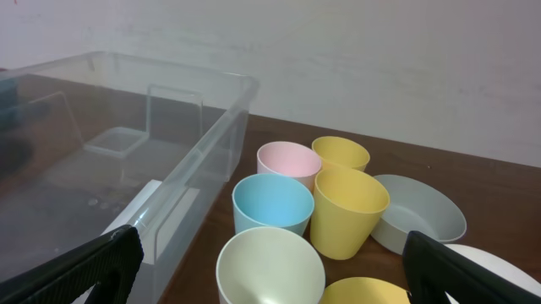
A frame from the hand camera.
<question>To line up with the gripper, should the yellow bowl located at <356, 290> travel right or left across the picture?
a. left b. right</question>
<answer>a</answer>
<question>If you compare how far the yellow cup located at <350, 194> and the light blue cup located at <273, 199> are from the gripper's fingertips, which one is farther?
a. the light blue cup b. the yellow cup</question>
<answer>b</answer>
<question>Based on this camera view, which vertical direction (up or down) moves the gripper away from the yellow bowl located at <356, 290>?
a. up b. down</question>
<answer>a</answer>
